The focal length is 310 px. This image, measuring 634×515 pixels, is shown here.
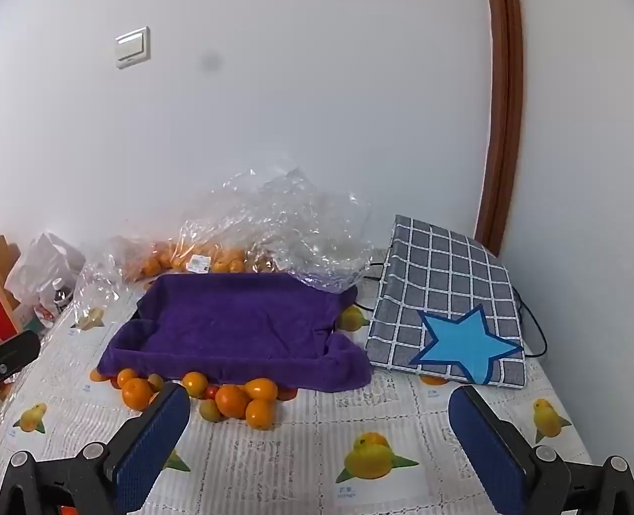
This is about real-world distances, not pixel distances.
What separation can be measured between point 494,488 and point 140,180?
0.78 meters

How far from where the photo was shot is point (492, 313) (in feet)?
1.40

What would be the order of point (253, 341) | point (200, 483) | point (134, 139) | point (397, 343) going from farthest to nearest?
1. point (134, 139)
2. point (253, 341)
3. point (397, 343)
4. point (200, 483)

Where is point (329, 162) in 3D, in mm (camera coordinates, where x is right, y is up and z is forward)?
(26, 204, 632)

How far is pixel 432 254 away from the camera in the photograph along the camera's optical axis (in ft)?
1.74

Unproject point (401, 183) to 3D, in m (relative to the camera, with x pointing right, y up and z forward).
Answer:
(0.187, 0.169, 0.654)

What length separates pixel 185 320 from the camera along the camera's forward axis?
0.47 metres

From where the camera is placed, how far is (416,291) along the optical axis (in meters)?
0.48

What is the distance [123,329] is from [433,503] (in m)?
0.48

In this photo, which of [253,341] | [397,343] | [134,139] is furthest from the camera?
[134,139]

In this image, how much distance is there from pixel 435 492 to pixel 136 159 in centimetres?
81.0

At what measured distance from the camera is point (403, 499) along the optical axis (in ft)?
0.72

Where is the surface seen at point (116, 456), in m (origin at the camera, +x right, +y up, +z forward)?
(-0.055, -0.051, 0.055)

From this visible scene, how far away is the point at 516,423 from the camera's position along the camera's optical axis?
0.28 metres

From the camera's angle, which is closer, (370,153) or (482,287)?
(482,287)

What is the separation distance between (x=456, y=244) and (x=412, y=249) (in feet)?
0.31

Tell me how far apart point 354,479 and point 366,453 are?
0.114 ft

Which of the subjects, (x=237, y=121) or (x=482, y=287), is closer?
(x=482, y=287)

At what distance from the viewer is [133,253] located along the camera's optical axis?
0.58m

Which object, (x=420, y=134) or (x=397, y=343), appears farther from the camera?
(x=420, y=134)

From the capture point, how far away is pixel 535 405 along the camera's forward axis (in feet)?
0.97

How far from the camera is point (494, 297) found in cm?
45.3

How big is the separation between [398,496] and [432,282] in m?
0.35
